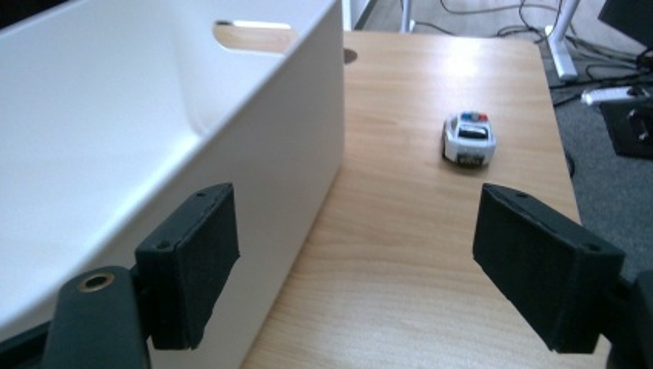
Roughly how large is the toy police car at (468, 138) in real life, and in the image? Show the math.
Real size ≈ 4.6 cm
Edge pixels: (468, 113), (468, 166)
Size in pixels = 166 - 113 = 53 px
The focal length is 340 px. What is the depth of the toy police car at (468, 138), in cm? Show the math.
Distance from the camera = focal length × real size / size in pixels = 340 × 4.6 / 53 = 29.5 cm
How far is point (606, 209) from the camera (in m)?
1.001
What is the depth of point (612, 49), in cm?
159.8
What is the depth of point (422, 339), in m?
0.199
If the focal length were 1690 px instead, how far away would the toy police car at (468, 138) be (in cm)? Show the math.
Distance from the camera = focal length × real size / size in pixels = 1690 × 4.6 / 53 = 146.7 cm
